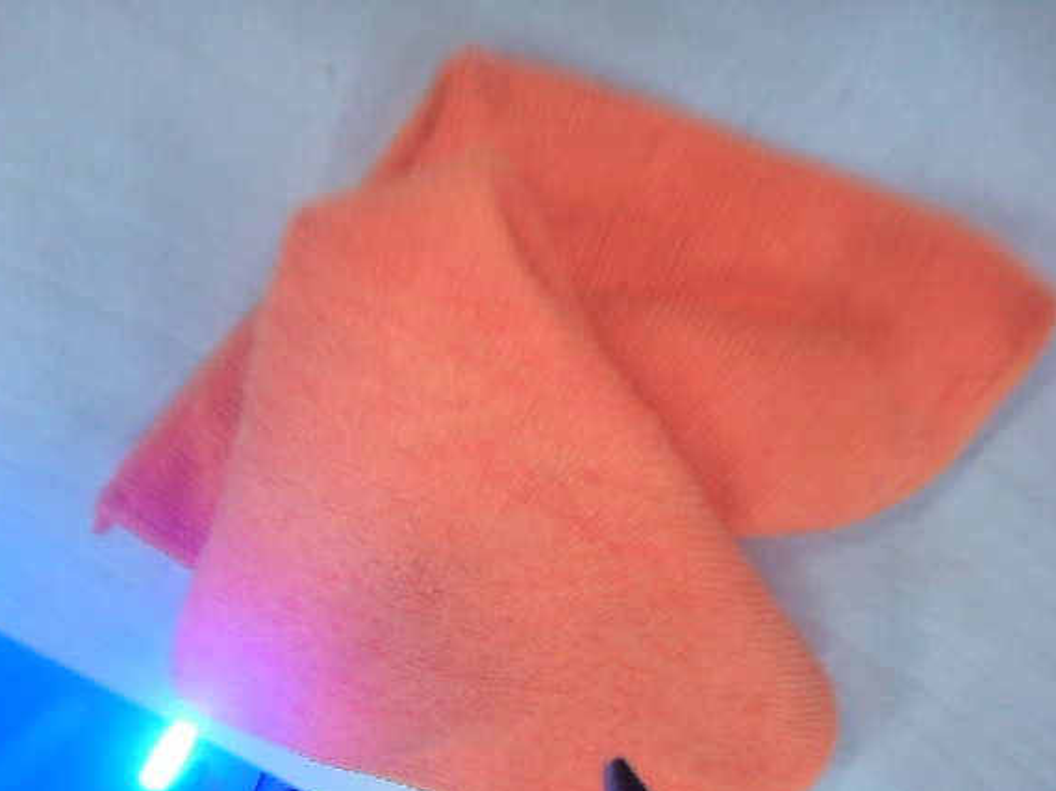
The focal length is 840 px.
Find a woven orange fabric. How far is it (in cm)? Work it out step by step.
Location: (597, 338)
Opposite edges: (388, 776), (722, 131)
Apparent size = √((722 − 388)² + (776 − 131)²) = 726 px
Real size ≈ 19.2 cm
Distance from the camera = focal length × real size ÷ apparent size = 840 × 19.2 ÷ 726 = 22.2 cm
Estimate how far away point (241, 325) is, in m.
0.22
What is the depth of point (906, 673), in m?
0.23
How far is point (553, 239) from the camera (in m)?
0.20
